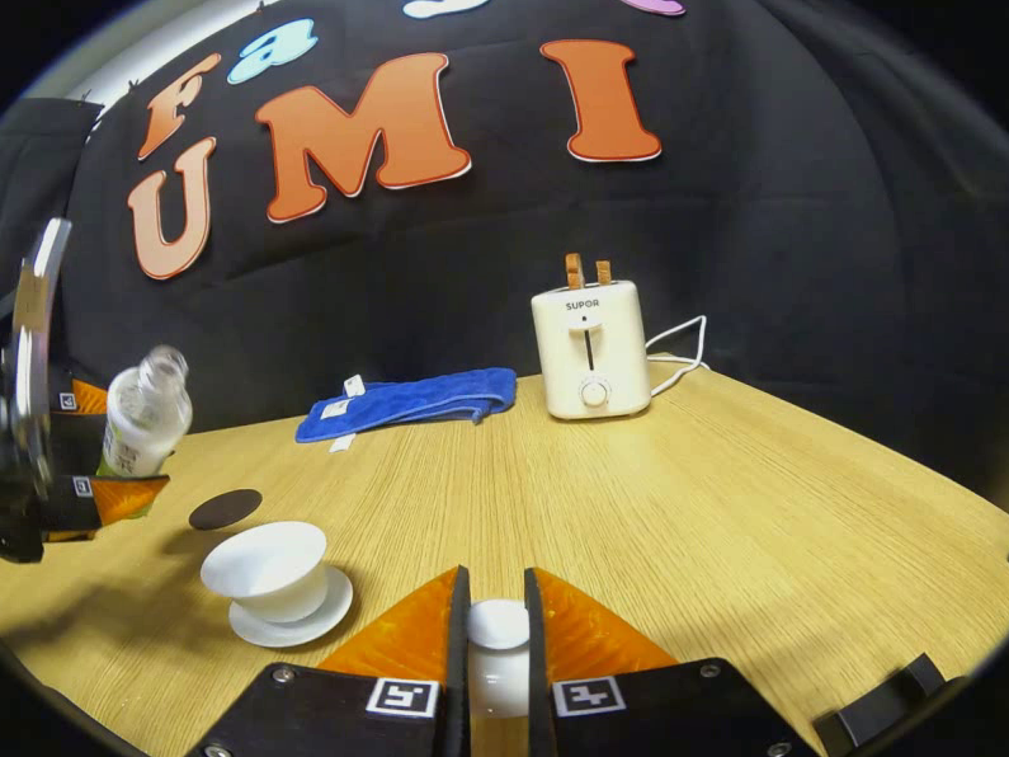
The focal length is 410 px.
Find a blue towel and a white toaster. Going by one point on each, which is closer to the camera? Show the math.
Blue towel: pixel (467, 394), depth: about 60.6 cm
White toaster: pixel (585, 315), depth: about 42.5 cm
Comparison: 42.5 < 60.6
Closer to the camera: white toaster
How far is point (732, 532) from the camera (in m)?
0.211
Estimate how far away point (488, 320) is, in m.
0.695
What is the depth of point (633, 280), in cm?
64.1
